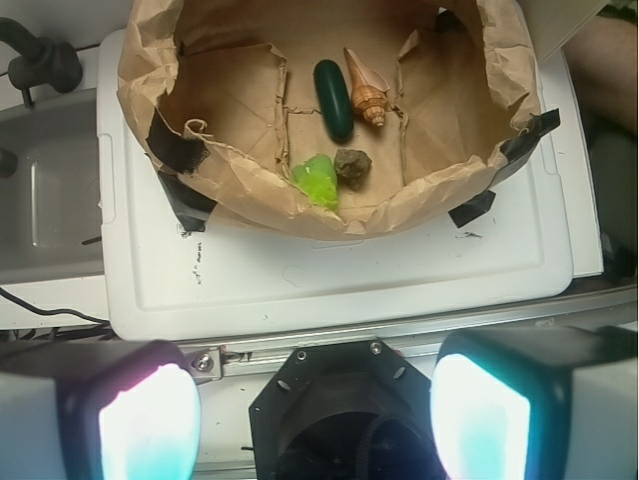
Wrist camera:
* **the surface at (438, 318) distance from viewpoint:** 27.4 cm
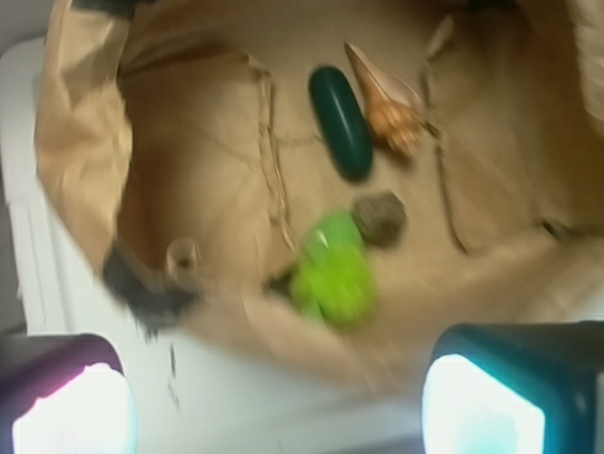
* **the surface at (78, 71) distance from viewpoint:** 14.2 cm
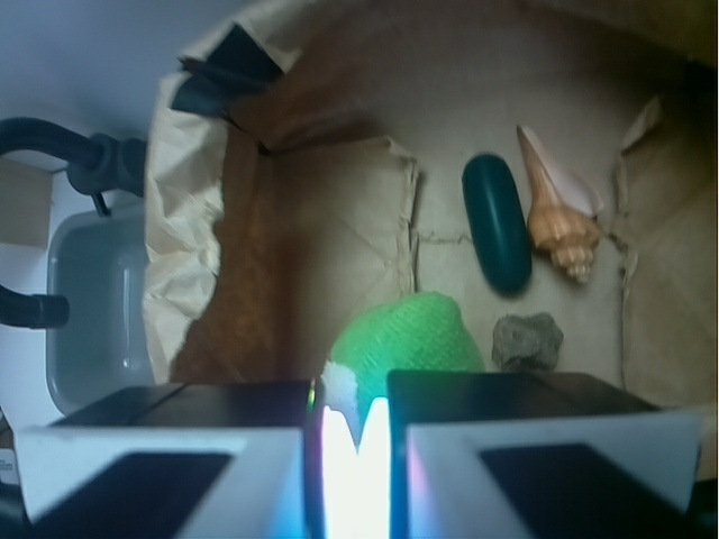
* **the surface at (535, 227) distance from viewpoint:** 16.6 cm
